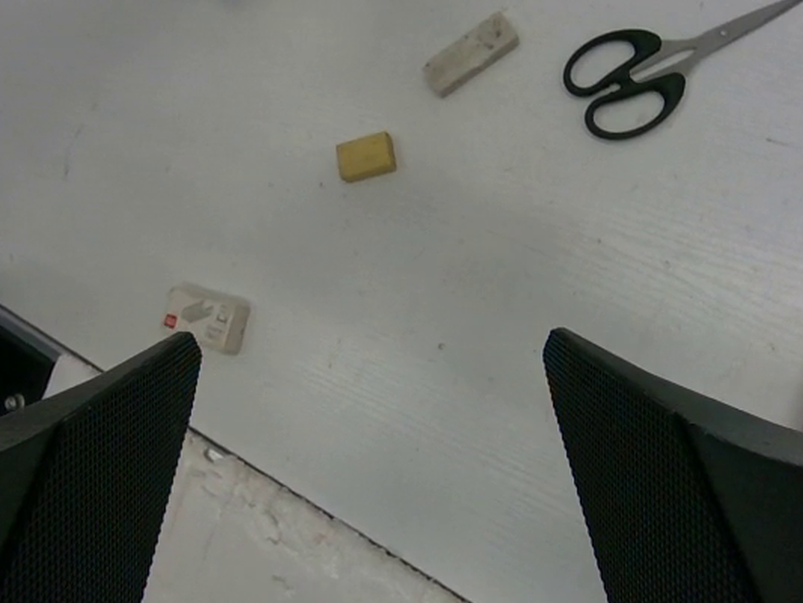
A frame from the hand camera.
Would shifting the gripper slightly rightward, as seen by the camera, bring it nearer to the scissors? yes
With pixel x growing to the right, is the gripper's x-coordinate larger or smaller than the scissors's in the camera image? smaller
